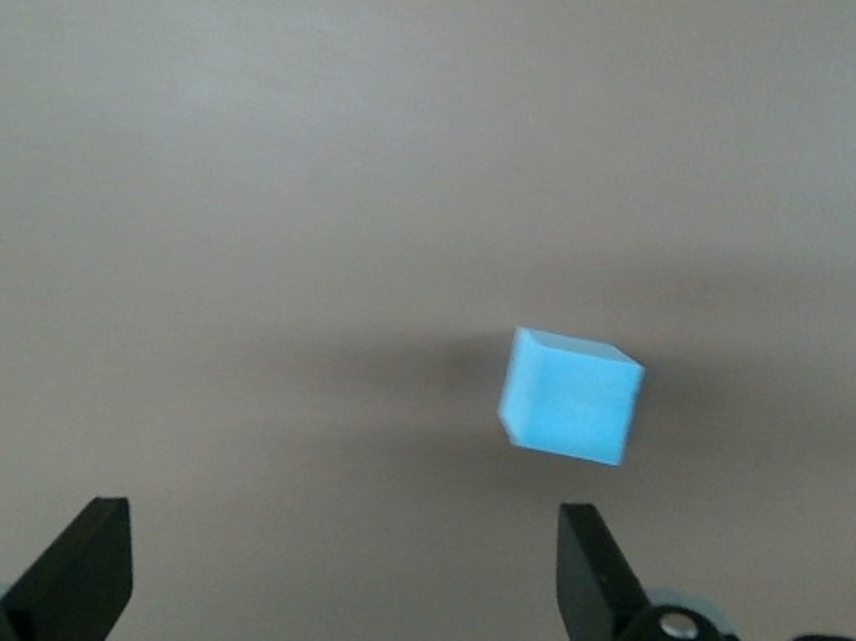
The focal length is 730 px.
Estimate how much forward motion is left before the fingertips draw even with the small matte sky-blue cube.
A: 47.5 cm
B: 22.6 cm
B

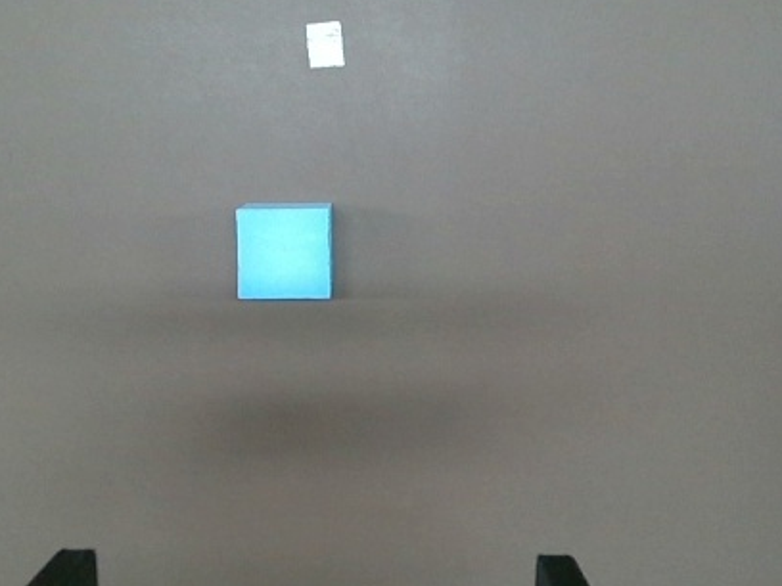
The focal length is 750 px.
Estimate how much forward motion is left before the fingertips draw even with the small matte sky-blue cube.
A: 5.7 cm
B: 34.3 cm
C: 18.8 cm
D: 10.4 cm
B

